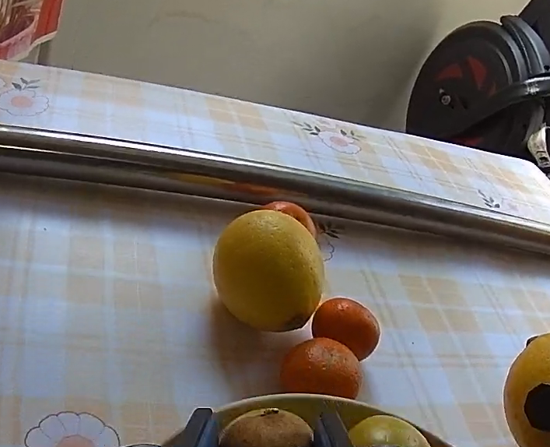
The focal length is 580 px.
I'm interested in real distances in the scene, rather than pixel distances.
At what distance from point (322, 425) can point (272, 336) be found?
167 millimetres

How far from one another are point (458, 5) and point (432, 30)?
10.9 centimetres

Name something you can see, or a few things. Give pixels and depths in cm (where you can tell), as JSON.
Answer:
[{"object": "exercise bike", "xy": [507, 79], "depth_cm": 121.8}, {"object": "yellow lemon", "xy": [270, 270], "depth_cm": 27.0}, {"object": "yellow bowl", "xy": [274, 404]}]

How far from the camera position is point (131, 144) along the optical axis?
0.336 meters

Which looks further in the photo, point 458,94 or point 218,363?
point 458,94

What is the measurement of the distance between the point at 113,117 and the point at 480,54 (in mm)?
1146

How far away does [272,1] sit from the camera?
4.659 ft

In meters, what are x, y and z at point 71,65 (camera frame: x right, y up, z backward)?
(-0.502, 0.404, -1.363)

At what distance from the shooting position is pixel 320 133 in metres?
0.513

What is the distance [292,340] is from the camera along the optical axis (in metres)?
0.301

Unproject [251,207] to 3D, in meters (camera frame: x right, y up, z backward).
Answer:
(-0.015, 0.010, -0.377)

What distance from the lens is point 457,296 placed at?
15.33 inches

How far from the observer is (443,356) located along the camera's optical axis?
0.335m

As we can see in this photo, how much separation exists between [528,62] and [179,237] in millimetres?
1106

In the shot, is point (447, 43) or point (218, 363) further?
point (447, 43)

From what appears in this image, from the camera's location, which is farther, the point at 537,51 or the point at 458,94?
the point at 458,94

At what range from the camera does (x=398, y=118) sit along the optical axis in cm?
174.1

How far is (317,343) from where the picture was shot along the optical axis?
264 mm
